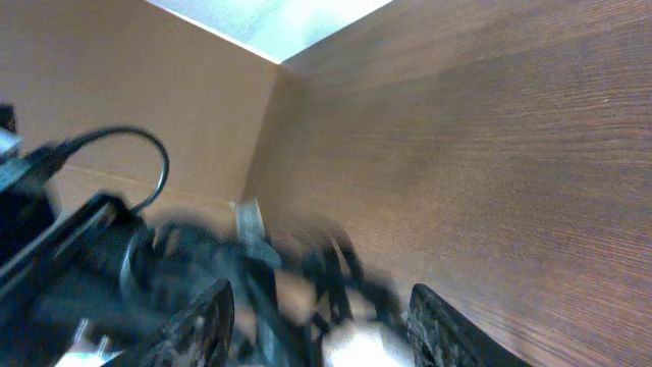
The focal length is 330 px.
Q: Work out whether the point at (547,48) or the point at (141,67) is the more distant one. Tell me briefly.
A: My answer is the point at (141,67).
Q: Work out whether the point at (432,308) or the point at (288,32) is the more distant one. Tell me briefly.
A: My answer is the point at (288,32).
Q: Work out whether the point at (41,161) or the point at (121,161) is the more distant one. Tell me briefly.
A: My answer is the point at (121,161).
Q: Based on this photo, what's the distance between the point at (121,161) and the point at (41,161)? Tell me briefly.
A: That's roughly 27.5 inches.
Q: Measure how far the point at (438,17) and the point at (288,32) are from each other. Tell me briefly.
A: Best guess: 15.8 inches.
Q: Compute the norm of the vector from the point at (547,48) to the point at (141,67). Tell me briefly.
A: roughly 30.7 inches
Q: Checking: how far is the point at (438,17) from my camera right now? Tell me briefly.
A: The depth is 16.6 inches.
